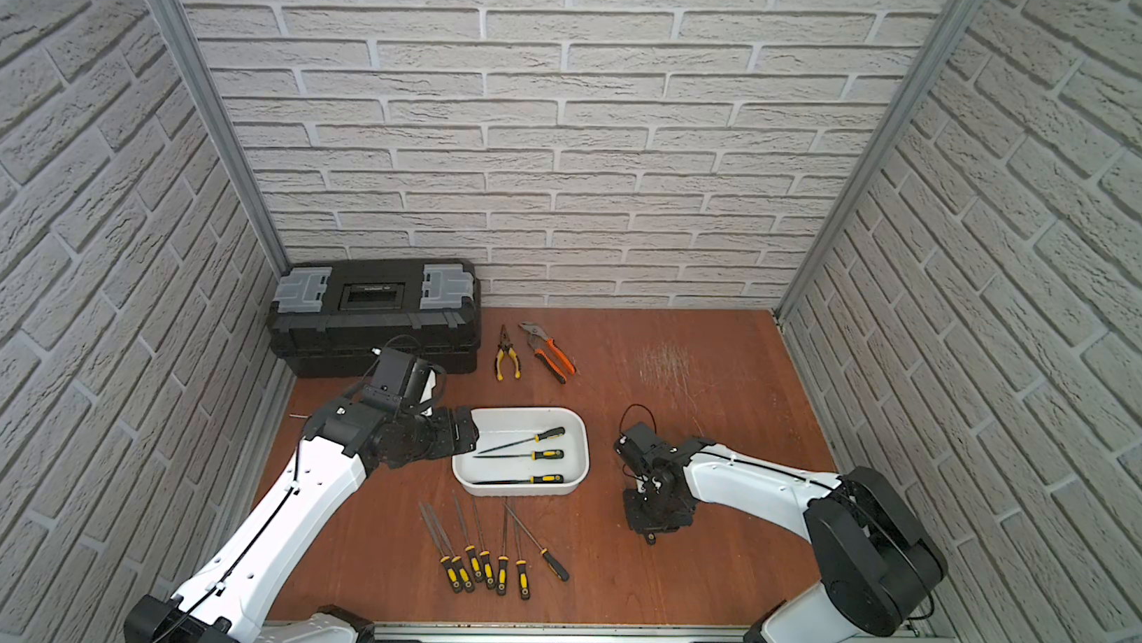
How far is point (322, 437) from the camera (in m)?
0.51
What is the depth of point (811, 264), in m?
1.13
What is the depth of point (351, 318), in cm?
97.5
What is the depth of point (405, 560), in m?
0.86
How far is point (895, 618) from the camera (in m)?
0.44
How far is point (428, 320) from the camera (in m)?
0.98
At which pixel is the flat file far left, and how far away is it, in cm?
(448, 564), 84.9 cm
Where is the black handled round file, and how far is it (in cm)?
(560, 571), 84.0 cm
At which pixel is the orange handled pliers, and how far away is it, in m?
(539, 342), 1.160 m
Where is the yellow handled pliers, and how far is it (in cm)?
(504, 346), 114.4 cm
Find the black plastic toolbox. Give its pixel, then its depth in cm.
(430, 308), 100.1 cm
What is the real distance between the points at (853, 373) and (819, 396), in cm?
12.8
